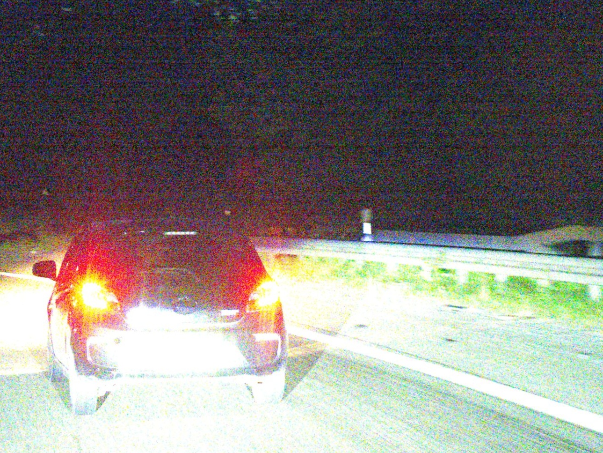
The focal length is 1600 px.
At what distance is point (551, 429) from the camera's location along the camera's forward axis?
1173cm

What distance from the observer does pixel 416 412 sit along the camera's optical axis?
1289cm

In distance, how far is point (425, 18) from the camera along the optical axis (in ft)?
103

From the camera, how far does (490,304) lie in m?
21.6

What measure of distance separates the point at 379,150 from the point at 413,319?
12.7m

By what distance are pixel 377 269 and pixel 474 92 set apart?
484 cm

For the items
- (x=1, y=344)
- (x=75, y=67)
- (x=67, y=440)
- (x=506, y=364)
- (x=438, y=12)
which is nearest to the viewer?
(x=67, y=440)

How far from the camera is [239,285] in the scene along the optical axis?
11264mm

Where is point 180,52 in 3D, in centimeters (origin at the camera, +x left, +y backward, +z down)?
(344, -4548, -491)

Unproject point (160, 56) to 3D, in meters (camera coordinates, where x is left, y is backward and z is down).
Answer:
(3.96, -44.92, -4.72)

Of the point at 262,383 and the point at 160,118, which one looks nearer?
the point at 262,383

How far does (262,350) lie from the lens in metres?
11.1

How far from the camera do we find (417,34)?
3198 cm

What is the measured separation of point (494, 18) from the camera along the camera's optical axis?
33716 millimetres

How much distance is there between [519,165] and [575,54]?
2399mm

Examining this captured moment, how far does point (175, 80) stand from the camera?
4560 centimetres

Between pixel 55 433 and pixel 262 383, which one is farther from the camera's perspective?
pixel 55 433

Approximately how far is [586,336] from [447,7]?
44.1 ft

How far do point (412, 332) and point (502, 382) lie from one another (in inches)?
202

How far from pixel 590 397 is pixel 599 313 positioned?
6559 millimetres

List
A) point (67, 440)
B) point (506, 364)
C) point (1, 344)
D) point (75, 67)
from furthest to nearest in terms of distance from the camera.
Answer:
1. point (75, 67)
2. point (1, 344)
3. point (506, 364)
4. point (67, 440)

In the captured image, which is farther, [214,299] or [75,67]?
[75,67]

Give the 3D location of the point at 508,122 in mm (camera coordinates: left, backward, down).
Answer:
(-3933, -30650, -1953)
